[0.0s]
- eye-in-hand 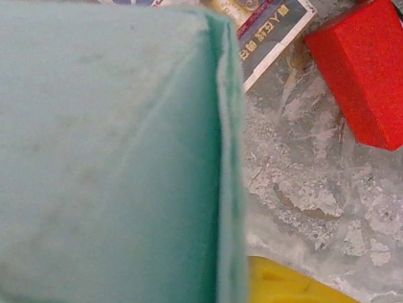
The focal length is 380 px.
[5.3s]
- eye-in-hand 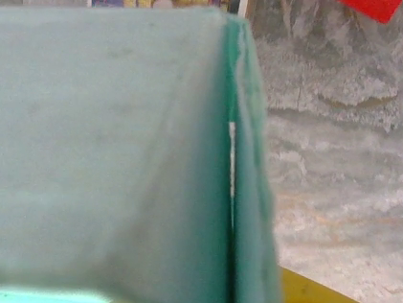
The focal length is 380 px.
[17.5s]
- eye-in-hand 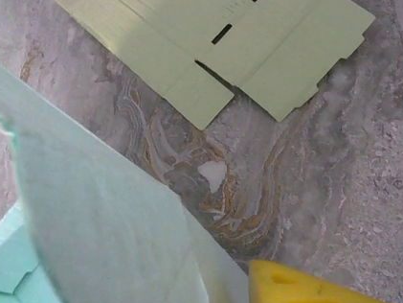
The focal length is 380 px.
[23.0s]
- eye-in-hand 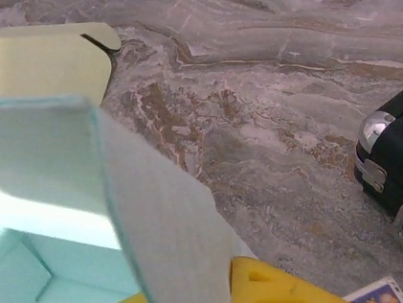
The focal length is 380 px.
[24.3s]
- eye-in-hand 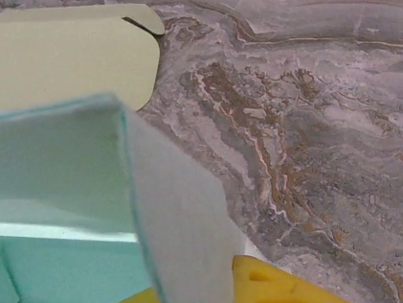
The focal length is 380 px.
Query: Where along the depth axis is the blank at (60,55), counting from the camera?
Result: The depth is 31.2 cm.
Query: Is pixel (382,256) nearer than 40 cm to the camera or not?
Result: Yes
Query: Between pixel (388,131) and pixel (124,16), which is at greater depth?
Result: Pixel (124,16) is the farther one.
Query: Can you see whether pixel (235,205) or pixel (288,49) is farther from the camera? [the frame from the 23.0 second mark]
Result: That would be pixel (288,49).
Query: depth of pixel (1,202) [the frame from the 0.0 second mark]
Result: That's 13.8 cm.
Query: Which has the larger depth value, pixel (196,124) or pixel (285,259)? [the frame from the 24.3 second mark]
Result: Pixel (196,124) is farther.
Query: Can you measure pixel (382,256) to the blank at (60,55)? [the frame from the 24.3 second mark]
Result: Estimated: 27.7 cm.
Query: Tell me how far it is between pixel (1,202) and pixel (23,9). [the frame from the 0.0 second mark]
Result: It comes to 7.9 cm.
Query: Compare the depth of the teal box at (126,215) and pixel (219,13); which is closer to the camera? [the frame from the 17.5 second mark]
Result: the teal box at (126,215)
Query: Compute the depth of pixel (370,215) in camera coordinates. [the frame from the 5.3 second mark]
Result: Approximately 21.6 cm.
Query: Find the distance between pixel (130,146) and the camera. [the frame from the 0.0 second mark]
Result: Maybe 13.7 cm.
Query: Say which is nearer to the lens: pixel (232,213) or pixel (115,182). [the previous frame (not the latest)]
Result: Going with pixel (115,182).
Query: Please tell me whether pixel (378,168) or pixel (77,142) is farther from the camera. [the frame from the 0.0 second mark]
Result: Pixel (378,168) is the more distant one.
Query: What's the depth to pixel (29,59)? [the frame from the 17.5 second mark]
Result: Depth: 34.5 cm.
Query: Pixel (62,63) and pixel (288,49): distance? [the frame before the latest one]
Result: roughly 20.0 cm
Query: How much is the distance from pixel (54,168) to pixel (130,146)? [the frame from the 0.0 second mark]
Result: Just about 3.0 cm.
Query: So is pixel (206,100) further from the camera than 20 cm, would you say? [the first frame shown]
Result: No
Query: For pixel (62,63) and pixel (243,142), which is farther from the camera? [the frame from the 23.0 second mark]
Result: Pixel (62,63) is further.
